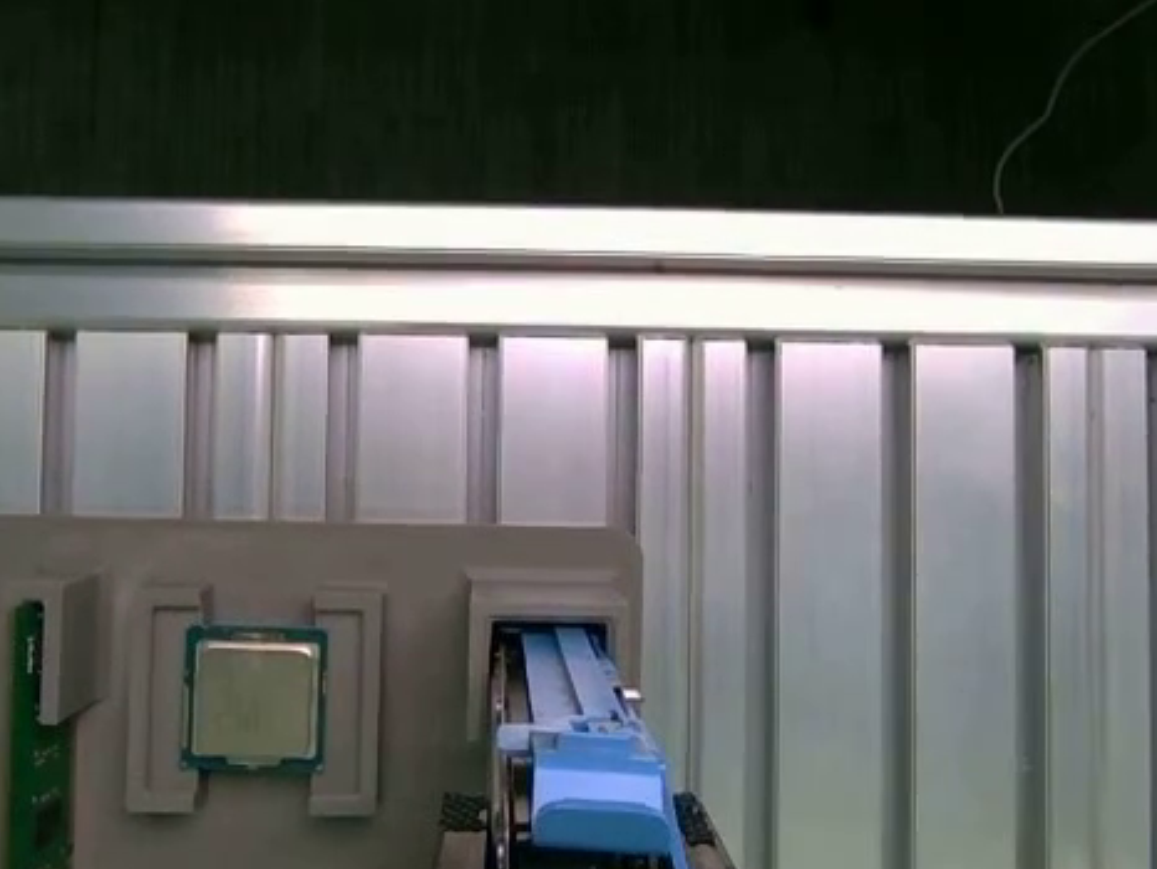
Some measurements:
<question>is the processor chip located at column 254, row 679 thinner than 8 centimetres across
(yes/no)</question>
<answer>yes</answer>
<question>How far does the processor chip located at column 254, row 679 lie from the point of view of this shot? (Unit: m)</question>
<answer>0.251 metres or so.</answer>
